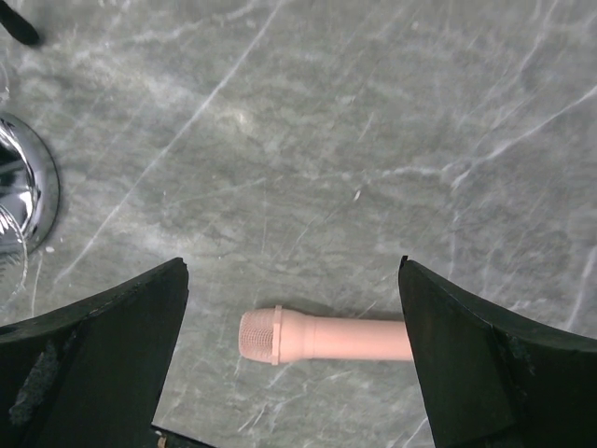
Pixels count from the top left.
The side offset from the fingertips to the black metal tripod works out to 23 cm left.
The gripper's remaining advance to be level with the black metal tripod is 24 cm.
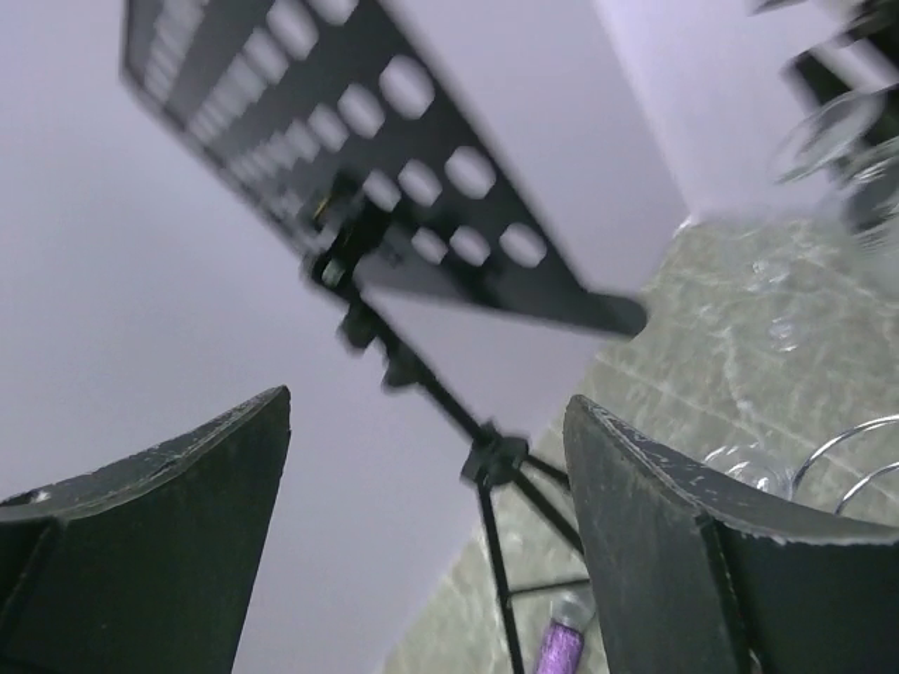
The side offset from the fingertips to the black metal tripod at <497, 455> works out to 5 cm right.
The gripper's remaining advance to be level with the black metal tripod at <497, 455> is 14 cm.
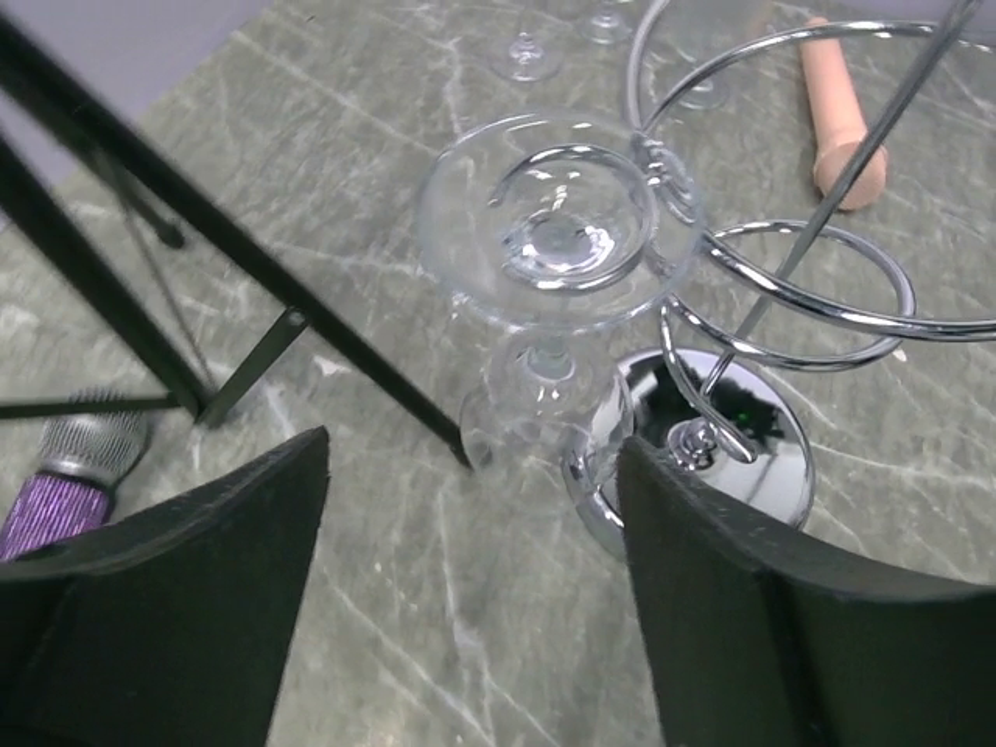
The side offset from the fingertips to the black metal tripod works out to 12 cm left.
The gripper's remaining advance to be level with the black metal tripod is 8 cm.
